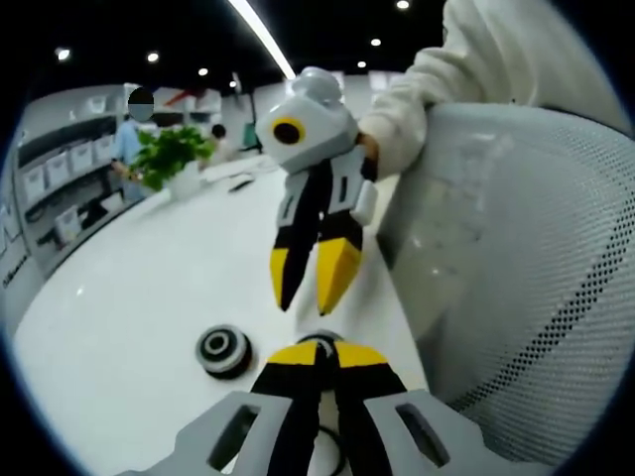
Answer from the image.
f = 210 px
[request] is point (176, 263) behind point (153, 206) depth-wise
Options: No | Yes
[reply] No
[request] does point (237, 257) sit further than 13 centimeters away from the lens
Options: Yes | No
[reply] Yes
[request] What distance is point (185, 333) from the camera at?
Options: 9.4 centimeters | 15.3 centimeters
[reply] 15.3 centimeters
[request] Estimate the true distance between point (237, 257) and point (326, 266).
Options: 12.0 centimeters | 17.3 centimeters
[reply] 17.3 centimeters
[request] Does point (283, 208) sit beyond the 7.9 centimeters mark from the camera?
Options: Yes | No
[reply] Yes
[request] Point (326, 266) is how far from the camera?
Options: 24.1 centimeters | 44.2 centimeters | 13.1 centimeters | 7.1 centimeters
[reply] 13.1 centimeters
